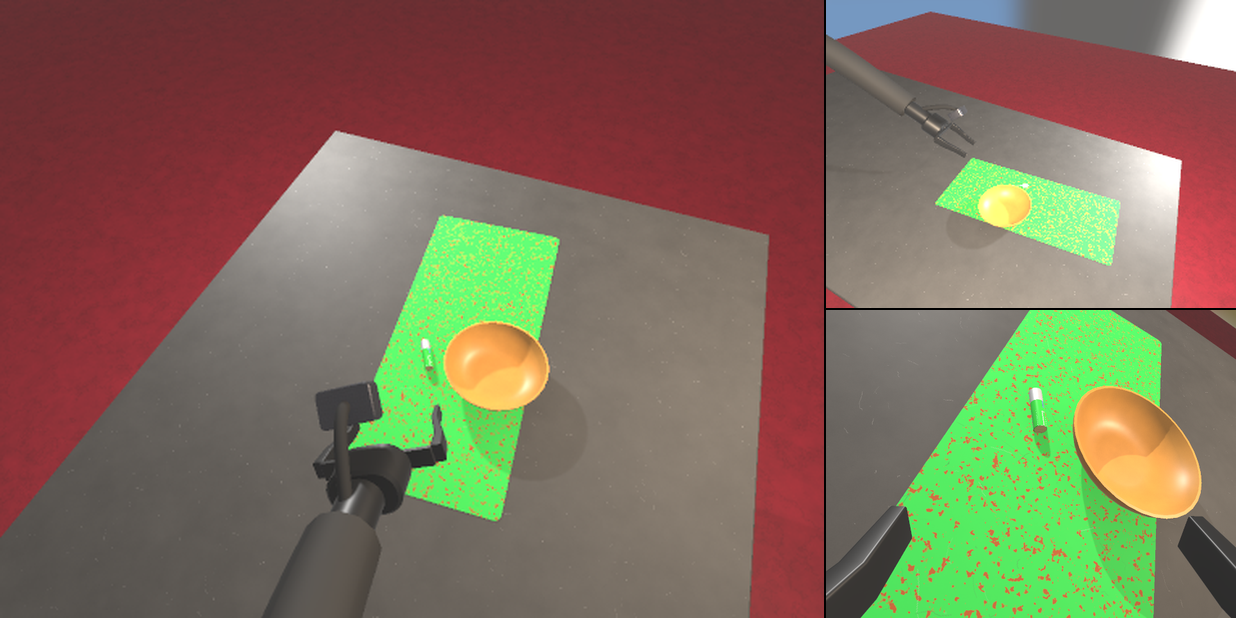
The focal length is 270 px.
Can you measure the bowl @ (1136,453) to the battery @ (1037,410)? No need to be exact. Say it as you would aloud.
thirteen centimetres
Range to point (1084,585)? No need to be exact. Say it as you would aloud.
twenty-two centimetres
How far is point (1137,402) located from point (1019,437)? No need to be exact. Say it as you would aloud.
fifteen centimetres
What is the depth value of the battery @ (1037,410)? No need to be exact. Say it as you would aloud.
twenty-seven centimetres
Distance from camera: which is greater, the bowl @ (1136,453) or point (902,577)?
the bowl @ (1136,453)
